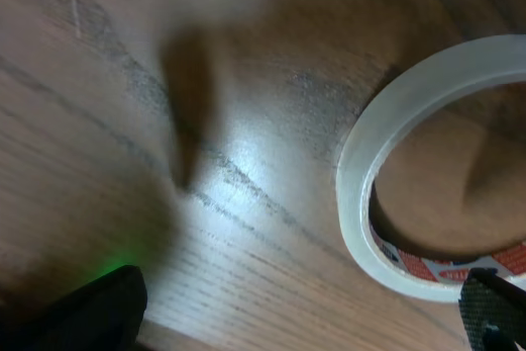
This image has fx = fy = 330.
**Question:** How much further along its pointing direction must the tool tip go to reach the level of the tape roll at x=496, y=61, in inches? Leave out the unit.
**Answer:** 0.6

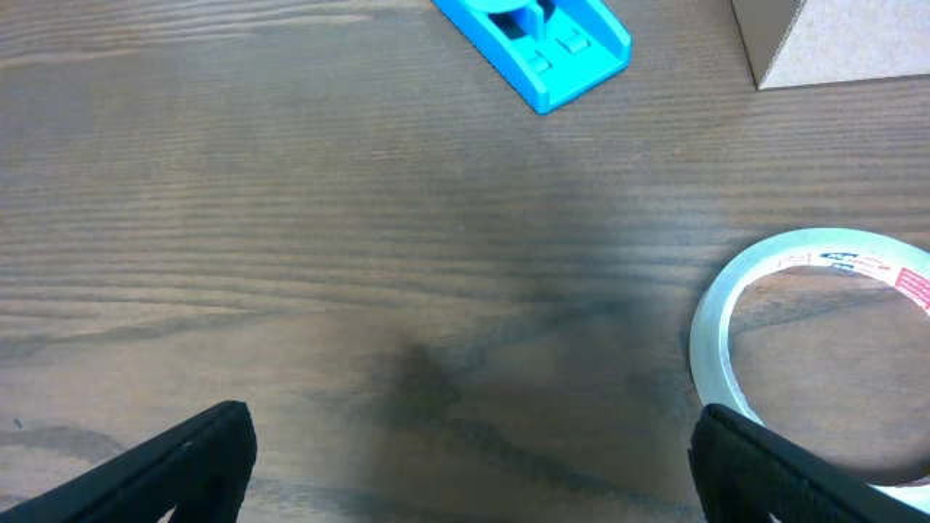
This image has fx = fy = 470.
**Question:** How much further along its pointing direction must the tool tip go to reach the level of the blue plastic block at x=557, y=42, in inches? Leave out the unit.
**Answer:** 7.1

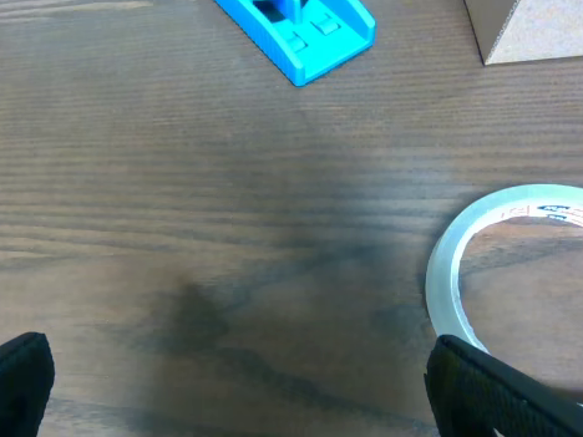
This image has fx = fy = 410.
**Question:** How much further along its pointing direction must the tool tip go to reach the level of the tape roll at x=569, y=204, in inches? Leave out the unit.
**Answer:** 3.0

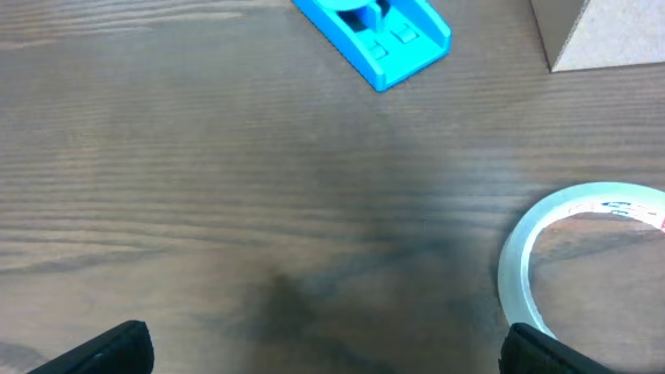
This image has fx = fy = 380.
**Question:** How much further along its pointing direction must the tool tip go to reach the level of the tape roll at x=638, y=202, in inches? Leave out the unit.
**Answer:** 3.0

